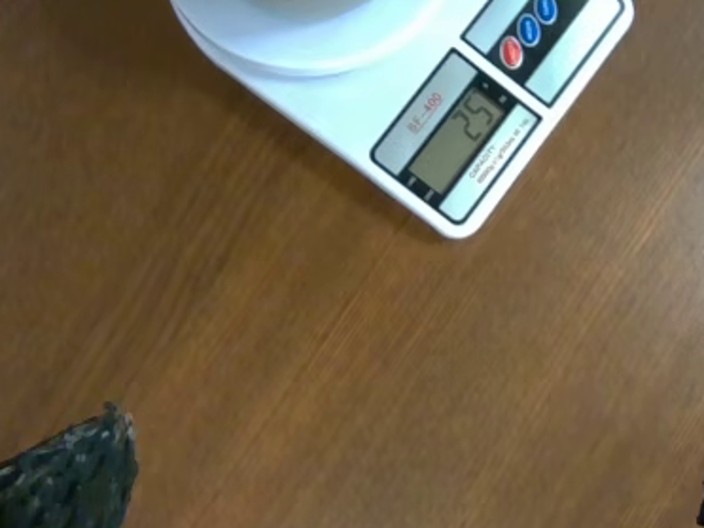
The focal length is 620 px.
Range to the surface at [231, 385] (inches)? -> About 12.2 inches.
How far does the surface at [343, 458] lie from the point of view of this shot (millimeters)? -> The depth is 300 millimeters.
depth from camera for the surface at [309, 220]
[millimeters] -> Roughly 313 millimeters from the viewpoint.
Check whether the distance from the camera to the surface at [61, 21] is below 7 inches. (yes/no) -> No.
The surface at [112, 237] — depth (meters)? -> The camera is 0.325 meters from the surface at [112, 237].
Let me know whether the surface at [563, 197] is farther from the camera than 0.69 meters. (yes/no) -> No.
